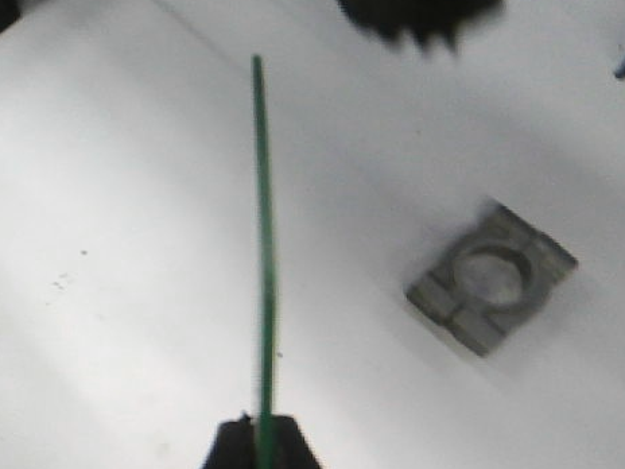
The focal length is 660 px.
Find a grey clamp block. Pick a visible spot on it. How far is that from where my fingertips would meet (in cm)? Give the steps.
Where the fingertips would meet: pixel (260, 468), depth ~ 11.7 cm
Grey clamp block: pixel (495, 276), depth ~ 25.1 cm
Forward = object depth - fingertip depth = 25.1 - 11.7 = 13.4 cm
Right of the fingertips ~ 9.0 cm
Down from the fingertips ~ -3.7 cm
Straight-line distance = sqrt(forward**2 + right**2 + down**2) = sqrt(13.4**2 + 9.0**2 + (-3.7)**2) = 16.6 cm
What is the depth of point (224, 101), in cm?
28.7
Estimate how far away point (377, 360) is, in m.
0.246
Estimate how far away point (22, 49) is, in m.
0.303
